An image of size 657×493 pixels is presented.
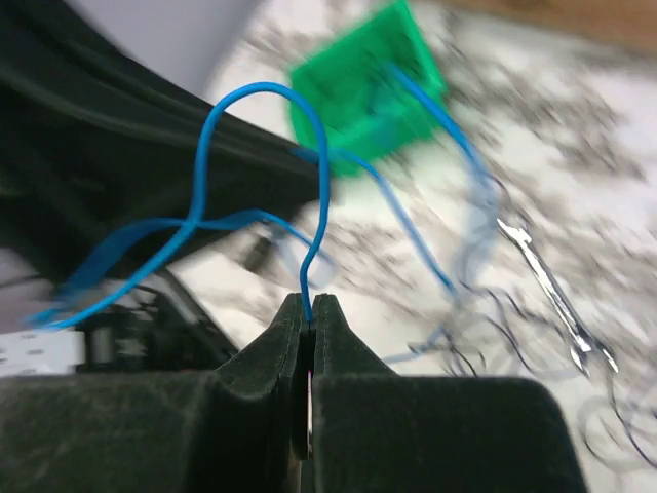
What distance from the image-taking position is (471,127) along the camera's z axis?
0.408 m

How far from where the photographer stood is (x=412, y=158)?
43.5cm

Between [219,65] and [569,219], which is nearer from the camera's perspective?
[569,219]

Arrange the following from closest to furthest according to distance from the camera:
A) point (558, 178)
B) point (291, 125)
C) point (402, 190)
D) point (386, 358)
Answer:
point (558, 178) < point (386, 358) < point (402, 190) < point (291, 125)

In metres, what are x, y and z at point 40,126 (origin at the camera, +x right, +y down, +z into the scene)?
(-0.086, -0.036, 0.117)

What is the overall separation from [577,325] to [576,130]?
172 millimetres

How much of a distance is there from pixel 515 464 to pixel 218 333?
532 millimetres

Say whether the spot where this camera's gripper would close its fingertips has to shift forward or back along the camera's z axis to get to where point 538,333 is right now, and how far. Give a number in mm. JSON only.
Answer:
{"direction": "forward", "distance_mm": 194}

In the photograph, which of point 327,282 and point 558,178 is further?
point 327,282

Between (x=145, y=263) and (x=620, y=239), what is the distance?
354mm

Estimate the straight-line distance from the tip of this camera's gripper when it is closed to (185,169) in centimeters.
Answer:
6.5

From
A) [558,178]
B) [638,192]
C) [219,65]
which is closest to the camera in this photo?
[638,192]

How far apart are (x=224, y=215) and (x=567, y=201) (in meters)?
0.321

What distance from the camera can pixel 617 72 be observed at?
350 millimetres

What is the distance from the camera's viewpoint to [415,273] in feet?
1.341

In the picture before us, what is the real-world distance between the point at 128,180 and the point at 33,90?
0.035m

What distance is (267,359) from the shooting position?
84 millimetres

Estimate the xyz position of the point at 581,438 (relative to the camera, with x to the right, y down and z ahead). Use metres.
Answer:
(0.198, 0.150, 0.315)

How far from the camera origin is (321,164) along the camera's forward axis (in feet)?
0.501

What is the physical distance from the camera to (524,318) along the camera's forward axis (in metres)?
0.351

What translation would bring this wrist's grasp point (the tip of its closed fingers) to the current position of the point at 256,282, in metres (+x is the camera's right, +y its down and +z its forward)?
(-0.089, 0.024, 0.362)

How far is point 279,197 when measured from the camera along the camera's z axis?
146 mm

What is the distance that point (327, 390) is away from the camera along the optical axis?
0.033 meters

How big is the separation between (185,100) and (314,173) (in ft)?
0.171

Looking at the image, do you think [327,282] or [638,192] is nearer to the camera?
[638,192]

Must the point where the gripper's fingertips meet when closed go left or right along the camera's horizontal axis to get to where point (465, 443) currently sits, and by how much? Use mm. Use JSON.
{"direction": "right", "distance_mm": 16}

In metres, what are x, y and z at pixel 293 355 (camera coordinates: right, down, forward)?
(-0.008, 0.023, 0.086)
